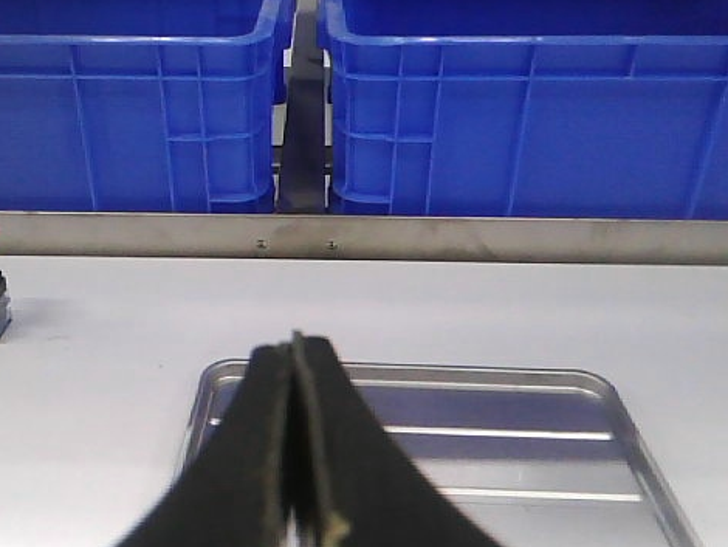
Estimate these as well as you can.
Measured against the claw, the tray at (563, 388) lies right.
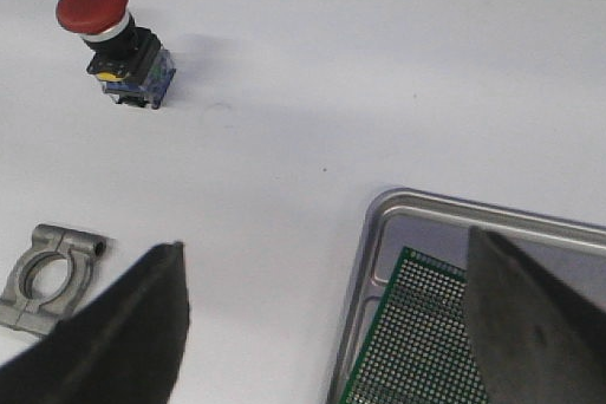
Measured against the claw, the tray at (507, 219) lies right.
